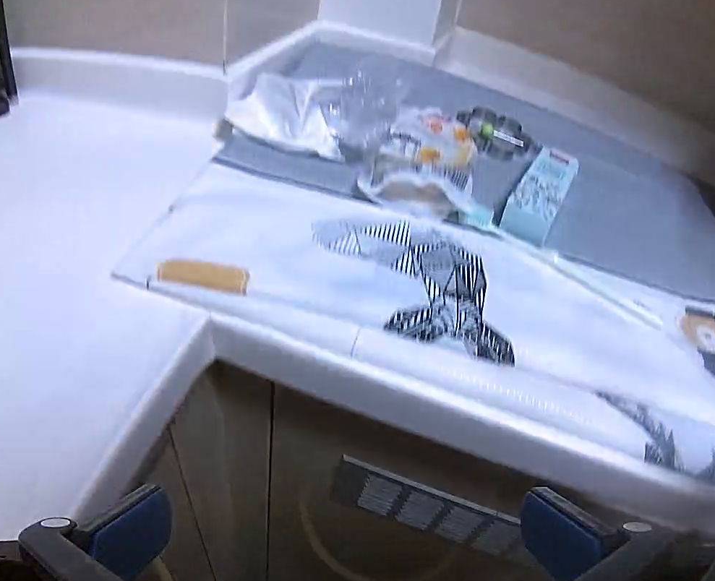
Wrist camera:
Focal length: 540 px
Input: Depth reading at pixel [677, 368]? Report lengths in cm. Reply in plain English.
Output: 34.6 cm from the camera.
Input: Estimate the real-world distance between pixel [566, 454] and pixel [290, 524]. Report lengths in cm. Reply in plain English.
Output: Around 37.0 cm.
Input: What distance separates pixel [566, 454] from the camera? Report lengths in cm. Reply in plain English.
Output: Around 29.1 cm.
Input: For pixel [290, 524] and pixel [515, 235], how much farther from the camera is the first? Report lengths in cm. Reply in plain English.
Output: That's about 12.9 cm.
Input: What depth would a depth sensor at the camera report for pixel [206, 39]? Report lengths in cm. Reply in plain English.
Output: It's roughly 45.5 cm from the lens.
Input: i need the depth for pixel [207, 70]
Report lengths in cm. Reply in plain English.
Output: Roughly 47.3 cm.
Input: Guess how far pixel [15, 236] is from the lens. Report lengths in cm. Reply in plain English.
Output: Estimated at 36.0 cm.
